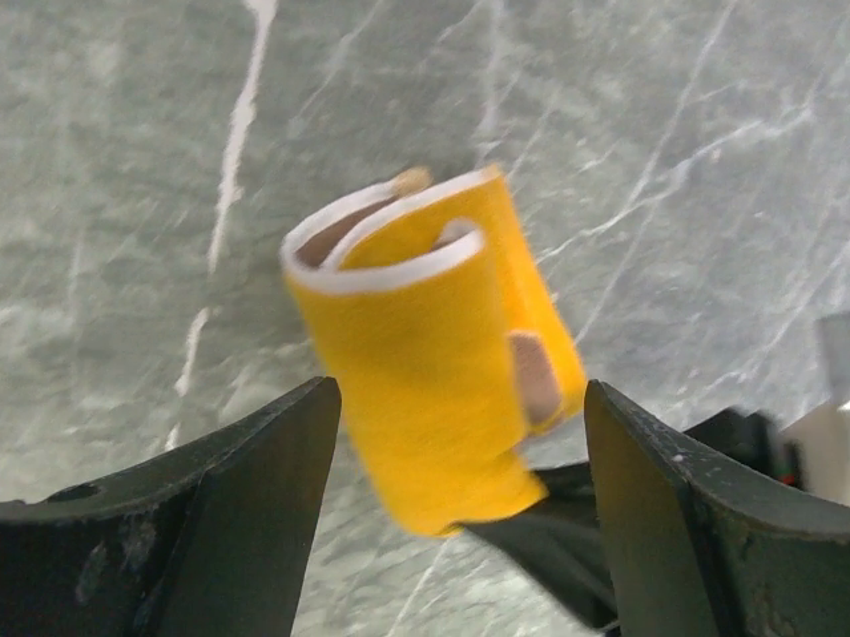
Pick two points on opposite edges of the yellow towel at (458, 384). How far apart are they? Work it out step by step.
Actual size ≈ 13.5 cm
Edge pixels: (375, 185), (513, 514)
Apparent size = √((513 − 375)² + (514 − 185)²) = 357 px
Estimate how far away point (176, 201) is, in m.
0.173
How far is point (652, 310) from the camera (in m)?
0.345
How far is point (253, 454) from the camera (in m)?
0.094
